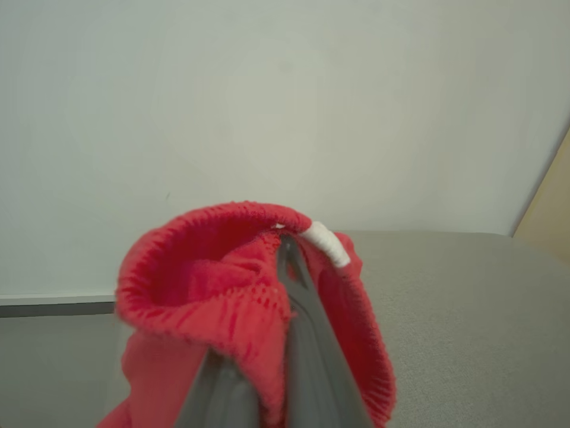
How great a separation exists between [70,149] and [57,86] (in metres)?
0.12

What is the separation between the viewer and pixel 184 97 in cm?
61.9

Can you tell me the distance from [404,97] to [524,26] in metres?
0.34

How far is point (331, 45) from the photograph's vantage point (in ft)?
2.08

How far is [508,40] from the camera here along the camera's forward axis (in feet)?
2.29

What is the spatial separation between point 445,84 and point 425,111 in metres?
0.07

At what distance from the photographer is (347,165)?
758 millimetres

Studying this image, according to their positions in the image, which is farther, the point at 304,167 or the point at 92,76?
the point at 304,167

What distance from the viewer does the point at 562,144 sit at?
0.79 metres

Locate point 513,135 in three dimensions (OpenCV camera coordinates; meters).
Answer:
(0.658, -0.228, 0.817)

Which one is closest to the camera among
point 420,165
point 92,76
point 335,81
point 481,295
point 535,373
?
point 535,373

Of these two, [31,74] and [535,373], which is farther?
[31,74]

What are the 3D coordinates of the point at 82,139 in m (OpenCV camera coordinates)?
(-0.427, -0.156, 0.606)

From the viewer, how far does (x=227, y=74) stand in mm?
620

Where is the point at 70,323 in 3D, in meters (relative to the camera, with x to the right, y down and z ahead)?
(-0.562, 0.285, 0.708)

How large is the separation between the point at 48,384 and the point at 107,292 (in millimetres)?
234

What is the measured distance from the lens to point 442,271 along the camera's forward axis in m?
0.56

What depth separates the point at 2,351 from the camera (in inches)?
23.64

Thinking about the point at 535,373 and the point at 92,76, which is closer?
the point at 535,373

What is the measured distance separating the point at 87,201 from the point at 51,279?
244 mm

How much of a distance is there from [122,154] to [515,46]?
38.43 inches

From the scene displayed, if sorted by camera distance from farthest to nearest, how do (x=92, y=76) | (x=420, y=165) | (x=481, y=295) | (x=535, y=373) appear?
(x=420, y=165) > (x=92, y=76) > (x=481, y=295) > (x=535, y=373)

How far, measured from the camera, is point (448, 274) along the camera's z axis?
55.4 centimetres
